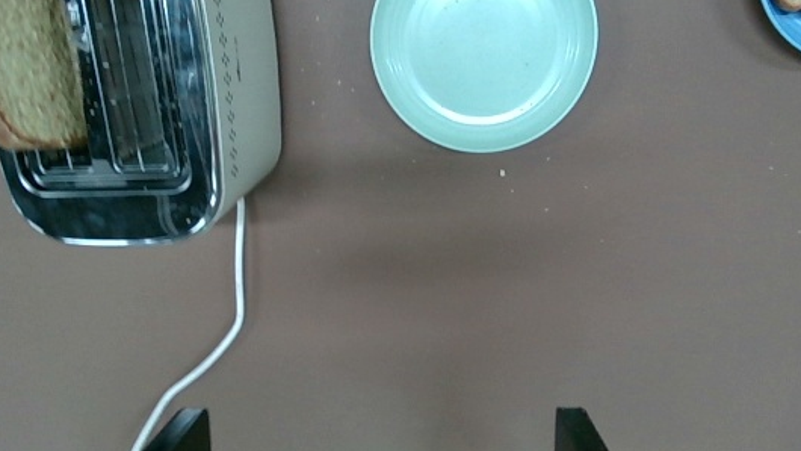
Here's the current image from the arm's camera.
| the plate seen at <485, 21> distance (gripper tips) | 0.427 metres |
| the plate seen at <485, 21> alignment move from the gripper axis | 0.067 metres right, 0.188 metres up |
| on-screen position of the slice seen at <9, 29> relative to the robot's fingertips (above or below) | above |
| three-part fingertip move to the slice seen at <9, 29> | 0.234 metres left, 0.146 metres up, 0.192 metres forward |
